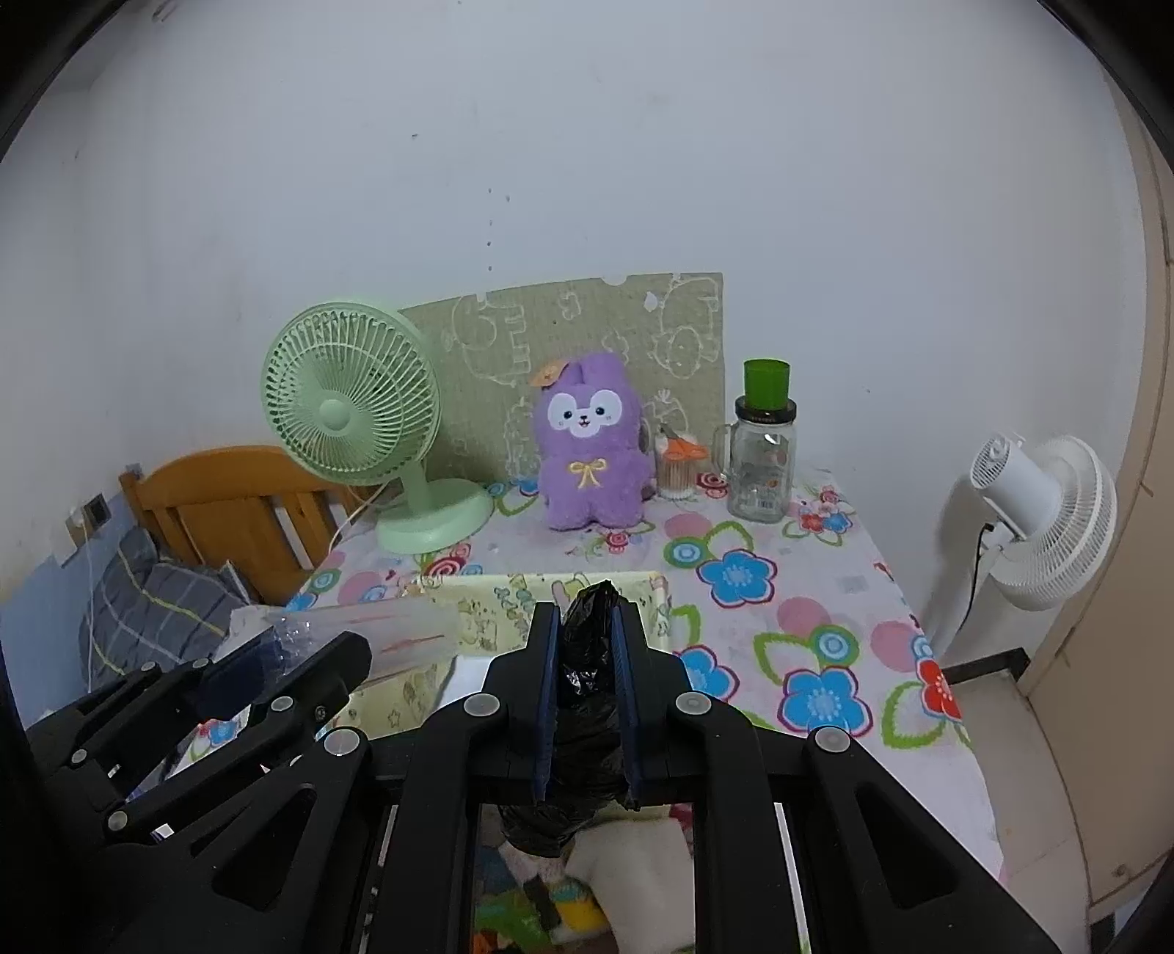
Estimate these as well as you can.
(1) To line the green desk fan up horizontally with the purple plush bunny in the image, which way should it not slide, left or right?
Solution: Left
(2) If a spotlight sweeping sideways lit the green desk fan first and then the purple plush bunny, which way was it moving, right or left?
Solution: Right
